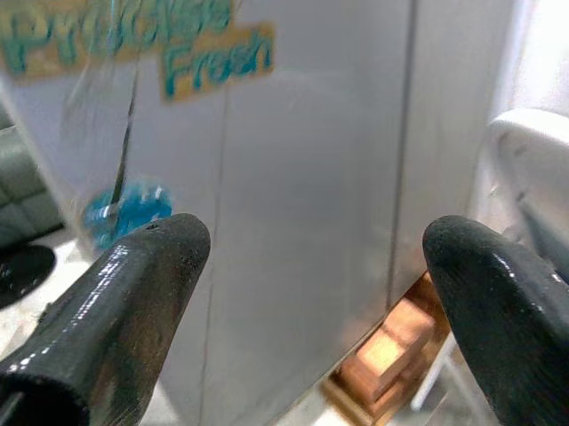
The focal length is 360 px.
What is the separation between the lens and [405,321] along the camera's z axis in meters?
0.789

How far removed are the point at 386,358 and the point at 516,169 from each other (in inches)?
18.83

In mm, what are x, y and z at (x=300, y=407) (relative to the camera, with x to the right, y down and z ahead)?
(40, 484, 861)

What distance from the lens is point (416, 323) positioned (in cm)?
78.6

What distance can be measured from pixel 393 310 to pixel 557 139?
569 mm

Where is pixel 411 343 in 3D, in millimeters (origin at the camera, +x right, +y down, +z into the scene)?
(267, 286, 747)

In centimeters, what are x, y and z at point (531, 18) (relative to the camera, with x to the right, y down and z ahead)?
(47.1, -36.1, 67.9)

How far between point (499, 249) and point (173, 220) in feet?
0.252

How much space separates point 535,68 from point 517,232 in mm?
387

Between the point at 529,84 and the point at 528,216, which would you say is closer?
the point at 528,216

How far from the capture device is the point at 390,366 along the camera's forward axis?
2.368 ft

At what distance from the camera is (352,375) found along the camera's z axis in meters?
0.785

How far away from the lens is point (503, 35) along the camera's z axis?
2.259ft

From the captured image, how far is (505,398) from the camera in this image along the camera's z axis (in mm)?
68

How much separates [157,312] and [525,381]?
0.069 metres

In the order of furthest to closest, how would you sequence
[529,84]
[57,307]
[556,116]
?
[529,84] > [556,116] > [57,307]

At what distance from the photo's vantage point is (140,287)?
6.5 cm

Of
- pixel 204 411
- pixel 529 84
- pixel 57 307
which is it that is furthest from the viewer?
pixel 529 84

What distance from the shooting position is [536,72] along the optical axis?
706 mm

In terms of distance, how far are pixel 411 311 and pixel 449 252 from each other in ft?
2.594

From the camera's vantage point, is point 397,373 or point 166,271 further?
point 397,373

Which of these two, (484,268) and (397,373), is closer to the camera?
(484,268)

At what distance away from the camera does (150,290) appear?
68mm
